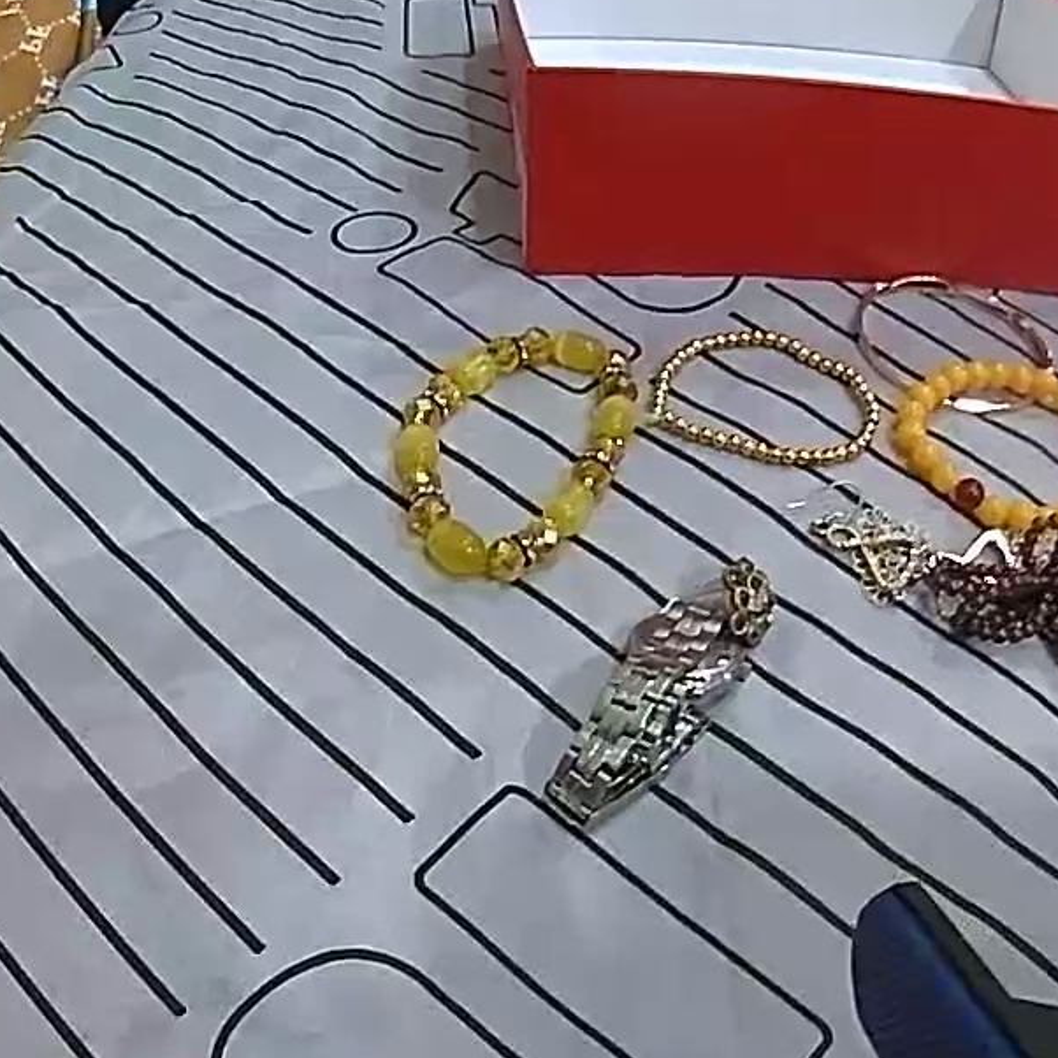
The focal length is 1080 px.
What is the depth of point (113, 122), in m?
0.380
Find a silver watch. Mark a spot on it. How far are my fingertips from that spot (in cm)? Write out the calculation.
Where the fingertips would meet: pixel (399, 864), depth: about 13.1 cm
Silver watch: pixel (661, 693), depth: about 20.3 cm
Ahead = object depth - fingertip depth = 20.3 - 13.1 = 7.2 cm
Right of the fingertips: about 5.0 cm
Down from the fingertips: about -1.4 cm
Straight-line distance = sqrt(ahead^2 + right^2 + down^2) = sqrt(7.2^2 + 5.0^2 + (-1.4)^2) = 8.9 cm
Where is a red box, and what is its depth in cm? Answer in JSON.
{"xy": [858, 188], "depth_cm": 26.8}
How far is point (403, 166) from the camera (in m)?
0.346
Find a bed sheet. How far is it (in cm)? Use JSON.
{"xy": [85, 670], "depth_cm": 22.4}
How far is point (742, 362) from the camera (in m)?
0.276
